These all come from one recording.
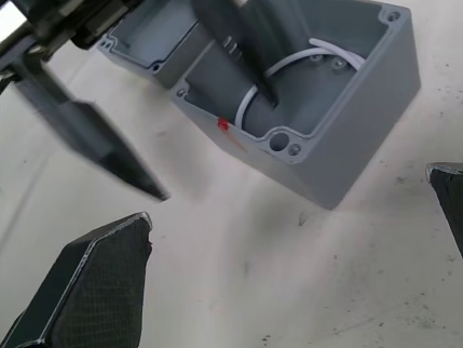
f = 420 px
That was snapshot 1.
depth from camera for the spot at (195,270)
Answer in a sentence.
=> From the lens, the spot at (195,270) is about 0.181 meters away.
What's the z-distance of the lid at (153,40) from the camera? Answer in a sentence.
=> The lid at (153,40) sits 0.276 meters from the camera.
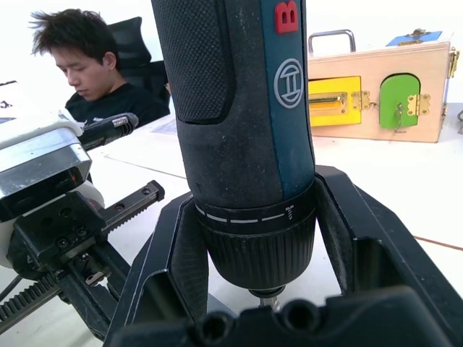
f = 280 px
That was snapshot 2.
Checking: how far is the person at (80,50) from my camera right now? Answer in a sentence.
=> Looking through the camera, the person at (80,50) is about 0.855 meters away.
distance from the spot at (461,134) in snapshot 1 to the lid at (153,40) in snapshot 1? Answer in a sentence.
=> As the crow flies, the spot at (461,134) in snapshot 1 to the lid at (153,40) in snapshot 1 is 0.195 meters.
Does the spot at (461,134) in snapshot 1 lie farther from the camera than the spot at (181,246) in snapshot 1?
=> no
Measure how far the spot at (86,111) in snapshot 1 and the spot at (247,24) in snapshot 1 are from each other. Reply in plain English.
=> Straight-line distance, the spot at (86,111) in snapshot 1 to the spot at (247,24) in snapshot 1: 0.073 meters.
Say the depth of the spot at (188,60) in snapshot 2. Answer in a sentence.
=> From the look of it, the spot at (188,60) in snapshot 2 is 0.063 meters from the camera.
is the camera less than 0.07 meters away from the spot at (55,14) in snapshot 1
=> no
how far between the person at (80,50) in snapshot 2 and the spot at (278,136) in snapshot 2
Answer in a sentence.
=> The real-world distance between the person at (80,50) in snapshot 2 and the spot at (278,136) in snapshot 2 is approximately 0.992 meters.
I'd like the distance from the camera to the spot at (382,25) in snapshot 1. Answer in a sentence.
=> Seen from the camera, the spot at (382,25) in snapshot 1 lies at a depth of 0.151 meters.
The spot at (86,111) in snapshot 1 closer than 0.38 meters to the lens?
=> yes
